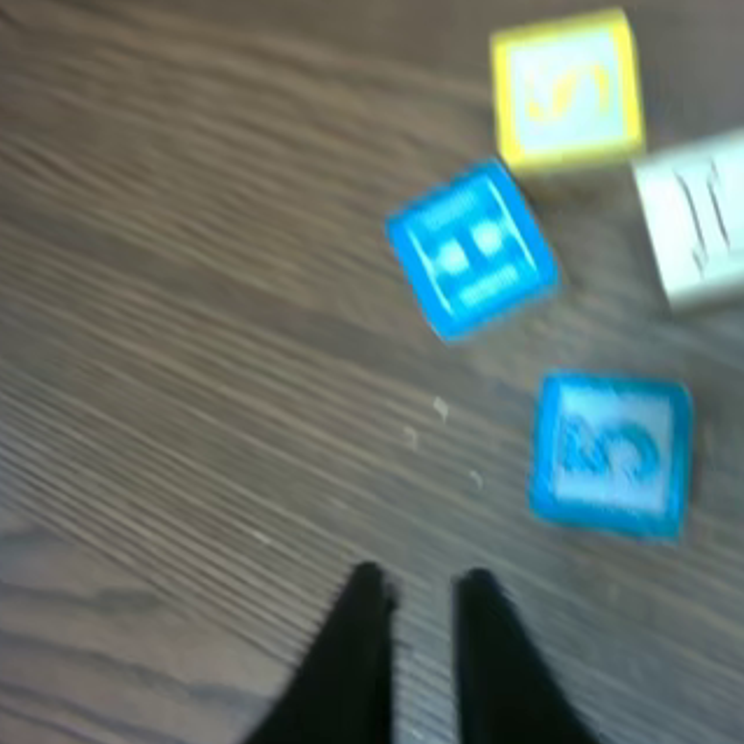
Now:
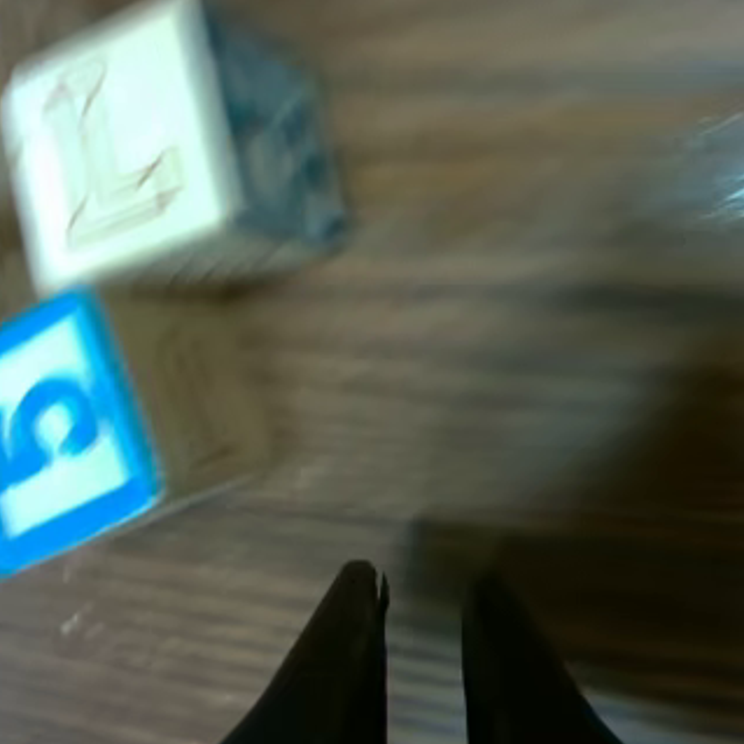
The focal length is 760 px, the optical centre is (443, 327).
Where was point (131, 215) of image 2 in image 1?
[728, 245]
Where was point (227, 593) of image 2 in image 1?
hidden
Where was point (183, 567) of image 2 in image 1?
hidden
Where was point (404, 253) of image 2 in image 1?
out of view
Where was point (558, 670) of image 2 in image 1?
on the gripper
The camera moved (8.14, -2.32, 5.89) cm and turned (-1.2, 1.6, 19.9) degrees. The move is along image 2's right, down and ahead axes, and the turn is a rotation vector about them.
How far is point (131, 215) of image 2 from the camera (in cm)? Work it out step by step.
Same point in image 1: (728, 245)
Lens distortion: small
With the camera's turn undone = (728, 245) rotated by (1.2, -1.6, -19.9) degrees = (658, 142)
Parallax in x = 658 - 131 = 527 px
Pixels from centre = 658 - 443 = 215 px
Depth = (focal length * move right - pixels from centre * move ahead) / parallax = (760 * 8.14 - 215 * 5.89) / 527 = (6186.4 - 1266.35) / 527 = 4920.05 / 527 = 9.3 cm
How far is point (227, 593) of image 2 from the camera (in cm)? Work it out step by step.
Same point in image 1: hidden, so can't triangulate
Depth: about 12.4 cm
